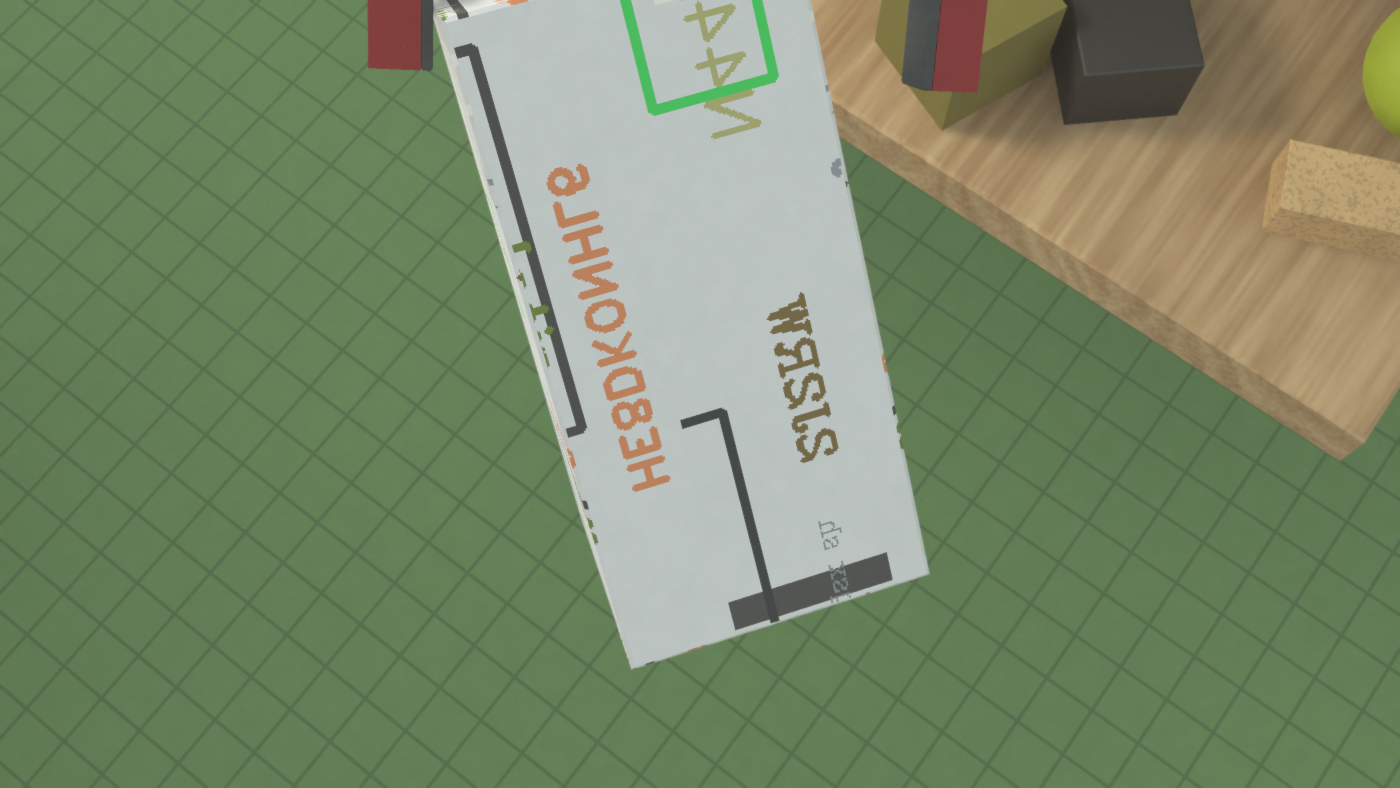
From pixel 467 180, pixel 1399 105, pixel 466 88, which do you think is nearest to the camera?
pixel 466 88

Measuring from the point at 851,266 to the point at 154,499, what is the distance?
1.27 metres

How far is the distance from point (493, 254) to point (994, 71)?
3.028 ft

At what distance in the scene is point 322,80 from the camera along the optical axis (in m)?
1.56

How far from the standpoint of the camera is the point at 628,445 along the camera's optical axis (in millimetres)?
275

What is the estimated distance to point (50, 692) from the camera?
136.0cm

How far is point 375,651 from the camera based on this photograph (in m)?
1.37

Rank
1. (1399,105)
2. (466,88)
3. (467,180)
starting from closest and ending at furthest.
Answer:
(466,88) → (1399,105) → (467,180)

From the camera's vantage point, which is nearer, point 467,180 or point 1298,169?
point 1298,169

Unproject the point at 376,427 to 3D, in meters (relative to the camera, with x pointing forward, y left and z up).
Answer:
(1.437, 0.310, -0.032)

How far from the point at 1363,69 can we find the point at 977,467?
80.1cm

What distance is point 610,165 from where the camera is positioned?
259mm

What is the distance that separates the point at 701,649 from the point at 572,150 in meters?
1.14

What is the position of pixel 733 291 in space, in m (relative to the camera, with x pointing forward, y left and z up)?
(0.270, -0.006, 0.018)

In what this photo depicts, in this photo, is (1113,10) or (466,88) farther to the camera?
(1113,10)

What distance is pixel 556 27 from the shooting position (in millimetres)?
250

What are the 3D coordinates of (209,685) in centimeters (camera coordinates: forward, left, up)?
(136.0, 44.5, -26.5)

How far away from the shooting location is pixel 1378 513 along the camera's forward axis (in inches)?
54.83

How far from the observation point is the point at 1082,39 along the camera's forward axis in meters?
0.62

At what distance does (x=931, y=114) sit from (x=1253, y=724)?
884 millimetres

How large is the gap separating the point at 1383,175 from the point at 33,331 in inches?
50.04

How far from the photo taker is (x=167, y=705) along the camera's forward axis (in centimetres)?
135.4

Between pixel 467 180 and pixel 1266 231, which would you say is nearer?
pixel 1266 231
